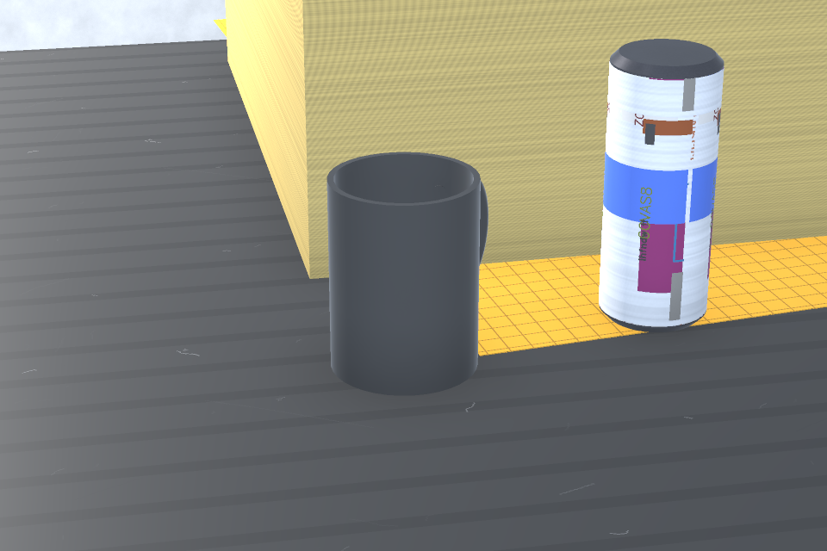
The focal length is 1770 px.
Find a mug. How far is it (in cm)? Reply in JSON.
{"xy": [405, 271], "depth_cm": 77.4}
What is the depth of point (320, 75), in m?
0.88
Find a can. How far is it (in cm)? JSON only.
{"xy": [660, 182], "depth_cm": 82.4}
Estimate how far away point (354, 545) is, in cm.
68.5
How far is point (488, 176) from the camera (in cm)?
91.8
